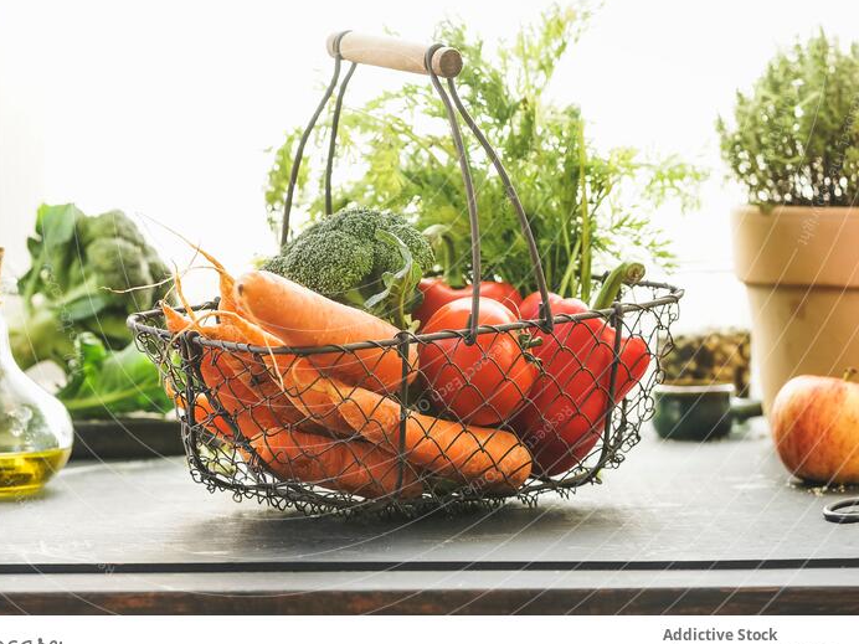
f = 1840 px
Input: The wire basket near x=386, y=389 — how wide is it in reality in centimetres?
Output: approx. 27.4 centimetres
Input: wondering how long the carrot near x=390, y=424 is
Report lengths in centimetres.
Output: approx. 18.9 centimetres
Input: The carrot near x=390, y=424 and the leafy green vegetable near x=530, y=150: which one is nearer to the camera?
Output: the carrot
